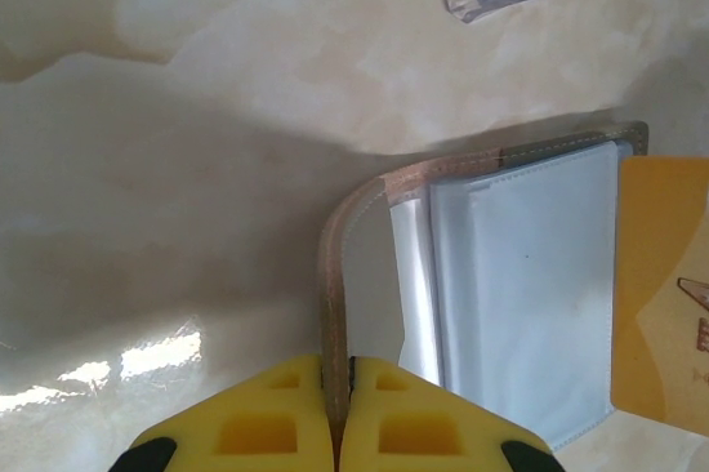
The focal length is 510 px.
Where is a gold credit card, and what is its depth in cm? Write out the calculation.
Location: (685, 299)
Edge pixels: (683, 157), (683, 428)
Span in pixels = 428 - 157 = 271 px
Real span ≈ 8.1 cm
Distance from the camera = focal length · real span / span in pixels = 510 · 8.1 / 271 = 15.2 cm
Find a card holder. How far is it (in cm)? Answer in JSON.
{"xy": [511, 299], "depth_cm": 13.7}
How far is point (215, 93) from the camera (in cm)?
10.8
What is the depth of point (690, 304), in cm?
14.4
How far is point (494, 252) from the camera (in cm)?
13.2
